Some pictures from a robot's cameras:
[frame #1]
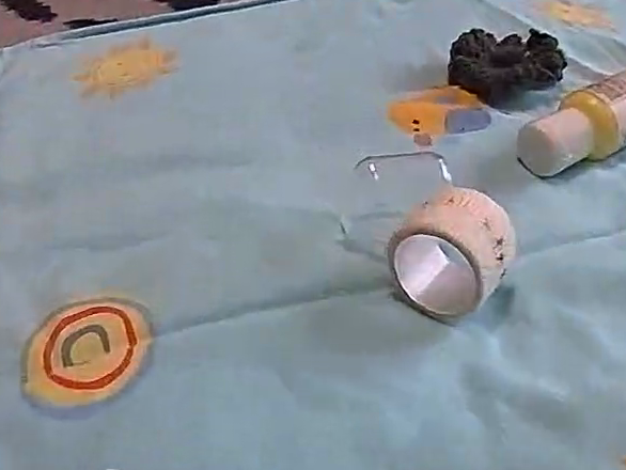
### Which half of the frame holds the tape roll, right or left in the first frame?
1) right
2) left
1

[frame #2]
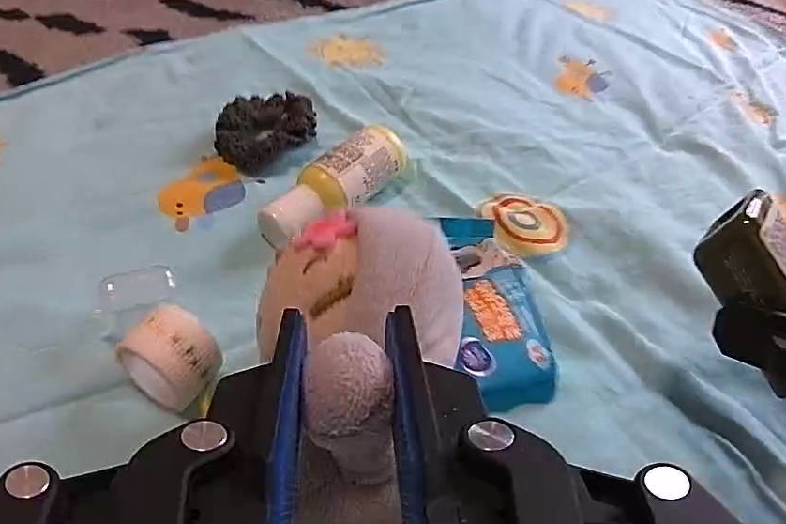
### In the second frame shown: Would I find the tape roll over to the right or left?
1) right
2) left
2

